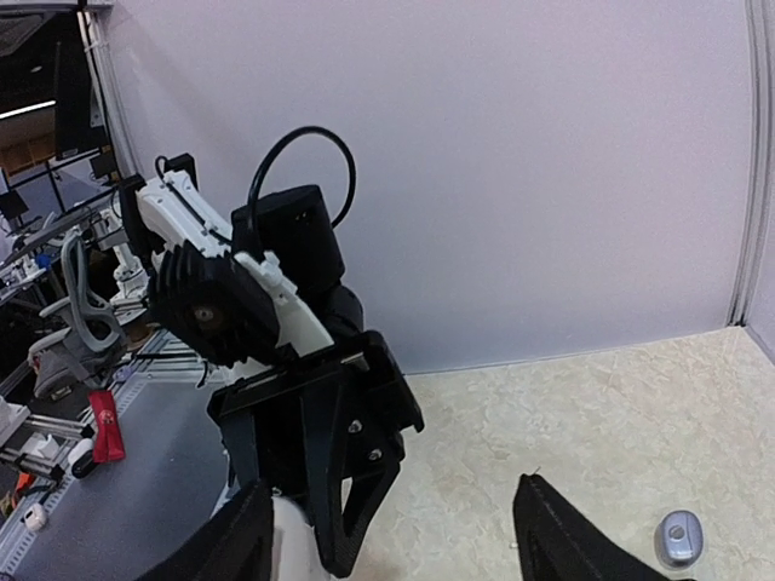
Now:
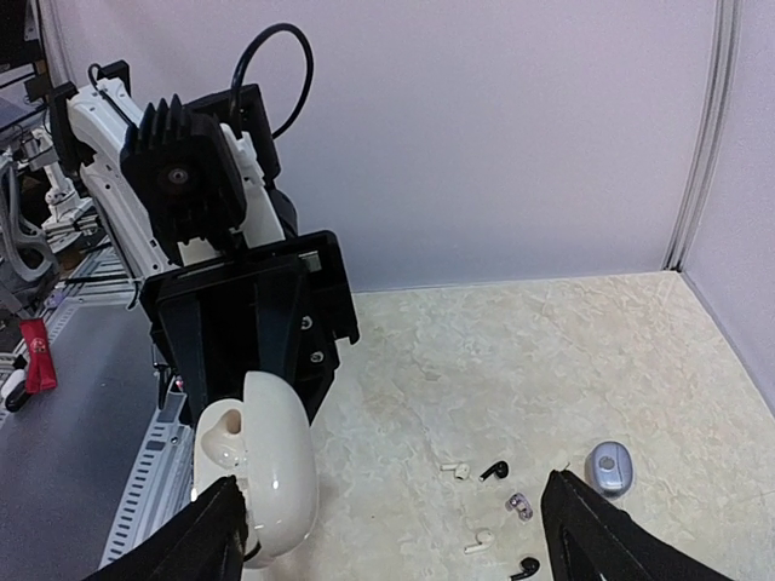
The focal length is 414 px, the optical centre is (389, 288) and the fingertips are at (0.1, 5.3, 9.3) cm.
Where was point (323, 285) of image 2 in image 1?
[375, 384]
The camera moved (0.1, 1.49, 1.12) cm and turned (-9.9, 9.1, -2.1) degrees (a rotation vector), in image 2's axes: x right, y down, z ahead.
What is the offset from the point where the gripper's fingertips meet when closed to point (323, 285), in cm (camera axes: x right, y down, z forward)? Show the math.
In image 1: (375, 384)
Lens distortion: too large to triangulate
Estimated depth ≈ 19.2 cm
Right of the camera = (x - centre x) · depth / focal length = (323 - 389) · 19.2 / 414 = -3.1 cm
Down from the camera = (y - centre y) · depth / focal length = (285 - 288) · 19.2 / 414 = -0.1 cm
Offset = (right, down, depth) - fingertips = (-3.1, -0.1, 19.2) - (0.1, 5.3, 9.3) = (-3.2, -5.4, 9.9) cm
If I closed now, would that point be between the fingertips? no
